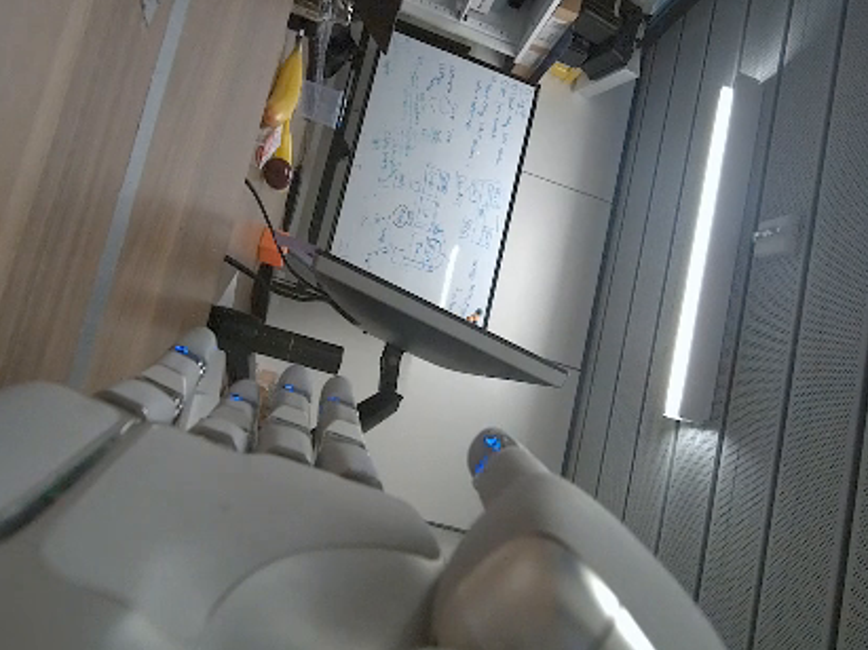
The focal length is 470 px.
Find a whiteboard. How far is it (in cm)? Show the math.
Position in the image: (425, 205)
Endpoints: (353, 156), (511, 196)
Apparent size = sqrt((511 - 353)**2 + (196 - 156)**2) = 163 px
Real size ~ 72.7 cm
Depth = focal length * real size / apparent size = 470 * 72.7 / 163 = 209.6 cm
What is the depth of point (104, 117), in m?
0.210
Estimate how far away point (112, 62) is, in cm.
20.5
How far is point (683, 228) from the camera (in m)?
1.934
